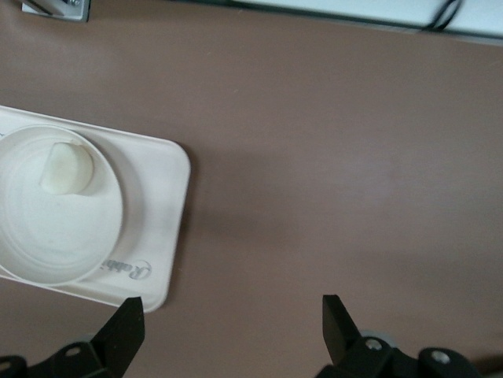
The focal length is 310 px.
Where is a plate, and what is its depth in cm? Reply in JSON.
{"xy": [56, 238], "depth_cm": 39.7}
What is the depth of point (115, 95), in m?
0.38
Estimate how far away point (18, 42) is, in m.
0.39
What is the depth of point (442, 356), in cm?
9.3
